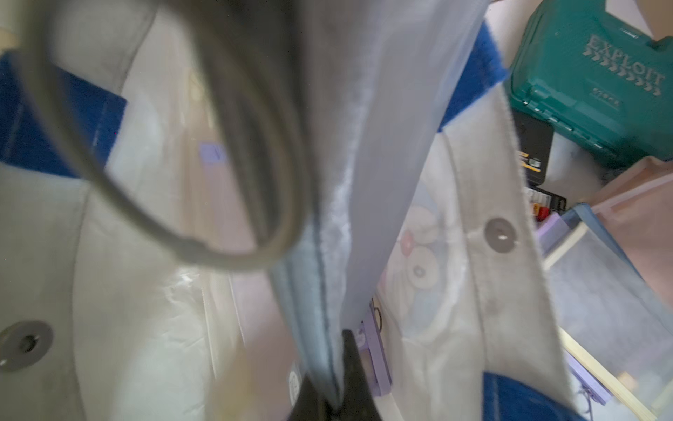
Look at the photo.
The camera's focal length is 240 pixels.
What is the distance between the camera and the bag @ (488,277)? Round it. It's about 0.10 metres away.
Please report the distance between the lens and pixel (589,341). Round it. Close to 0.31 metres.
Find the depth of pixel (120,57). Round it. Its depth is about 0.10 metres.
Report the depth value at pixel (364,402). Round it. About 0.06 metres from the camera.
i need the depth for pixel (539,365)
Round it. Pixel (539,365) sits about 0.09 metres away.
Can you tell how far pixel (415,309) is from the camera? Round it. That's 0.14 metres.
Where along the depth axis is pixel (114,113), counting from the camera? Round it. 0.11 metres, roughly.
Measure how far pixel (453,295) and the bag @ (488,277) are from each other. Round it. Around 0.02 metres.
